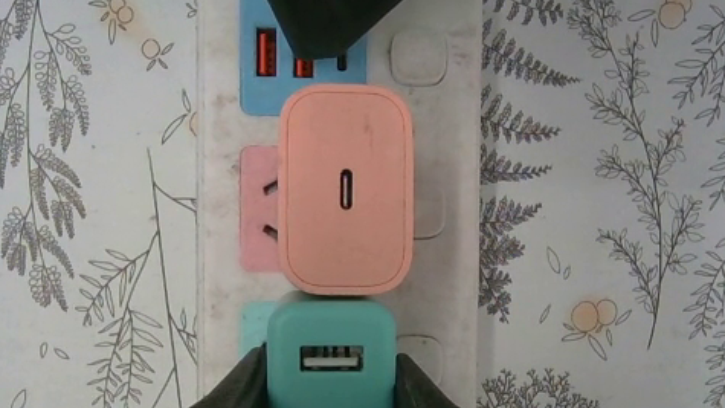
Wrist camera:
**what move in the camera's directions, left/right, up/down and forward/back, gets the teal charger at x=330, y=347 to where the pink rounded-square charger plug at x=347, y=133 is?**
0.1 inches right, 1.7 inches up and 0.0 inches back

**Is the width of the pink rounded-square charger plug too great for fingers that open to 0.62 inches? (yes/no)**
Yes

